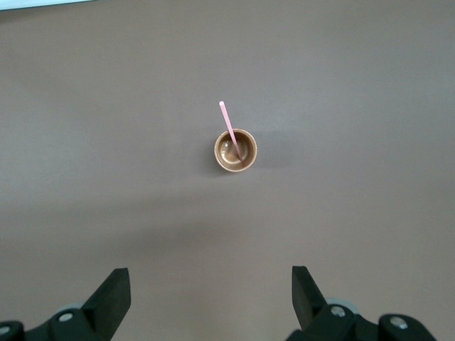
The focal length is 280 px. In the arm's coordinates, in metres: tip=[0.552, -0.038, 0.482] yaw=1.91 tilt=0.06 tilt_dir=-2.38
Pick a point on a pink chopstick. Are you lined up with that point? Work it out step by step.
Pink chopstick: pixel (229, 128)
Where the gripper would land: (227, 184)
Error right in the image ~ 0.008 m
Error up in the image ~ 0.118 m
Image right, in the arm's axes = (cos(yaw), sin(yaw)) = (cos(1.91), sin(1.91)) = (-0.333, 0.943)
Image up, in the arm's axes = (-sin(yaw), cos(yaw)) = (-0.943, -0.333)
Move = error right * image right + error up * image up = 0.008 * (-0.333, 0.943) + 0.118 * (-0.943, -0.333) = (-0.114, -0.032) m
Target = tip + move = (0.552, -0.038) + (-0.114, -0.032) = (0.438, -0.070) m
Distance to move = sqrt((-0.114)**2 + (-0.032)**2) = 0.118 m
Lined up (within 0.02 m)? 0.118 >= 0.02, so no
